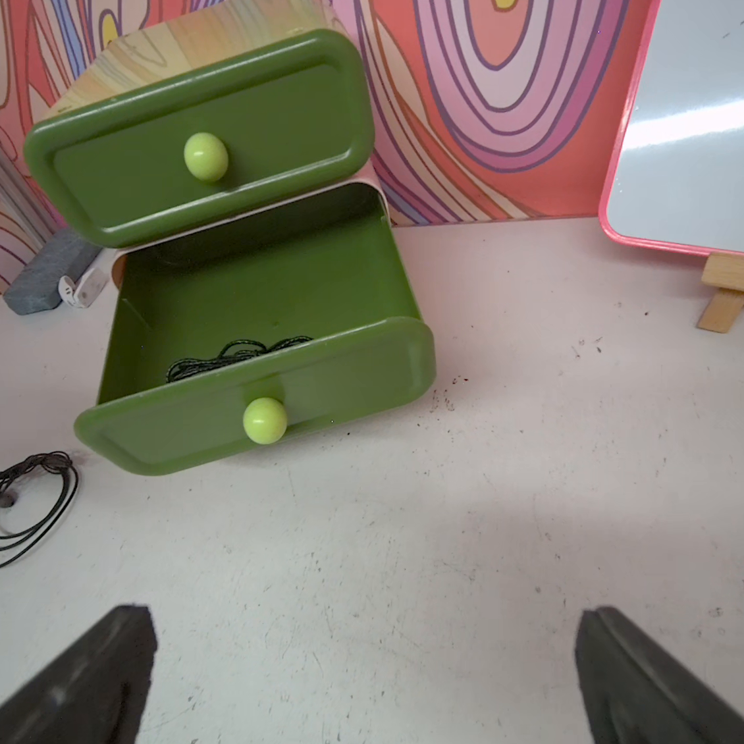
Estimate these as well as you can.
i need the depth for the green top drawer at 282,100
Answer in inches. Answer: approx. 10.3 in
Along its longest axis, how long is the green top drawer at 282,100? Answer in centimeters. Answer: approx. 20.1 cm
